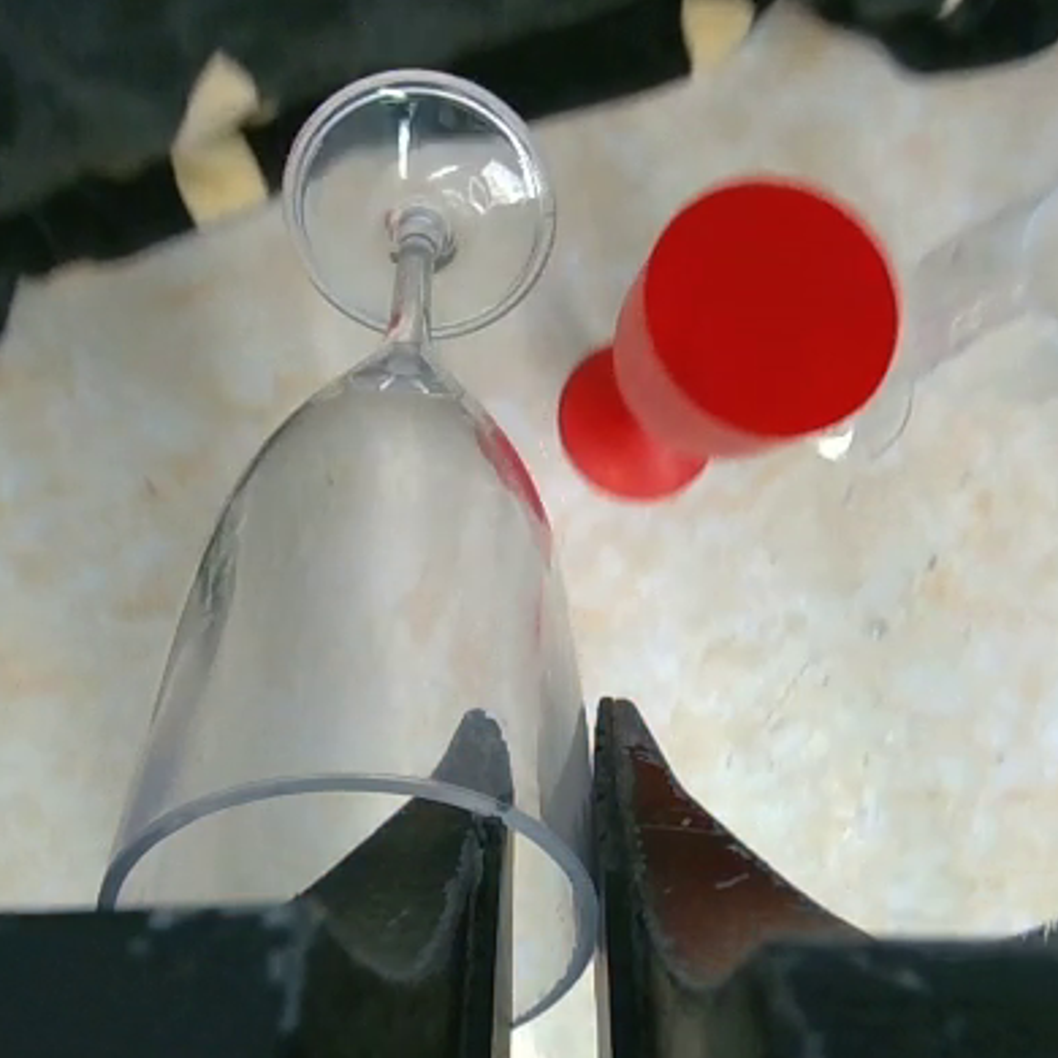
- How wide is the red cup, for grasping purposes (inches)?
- 3.0 inches.
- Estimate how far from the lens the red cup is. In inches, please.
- 12.9 inches.
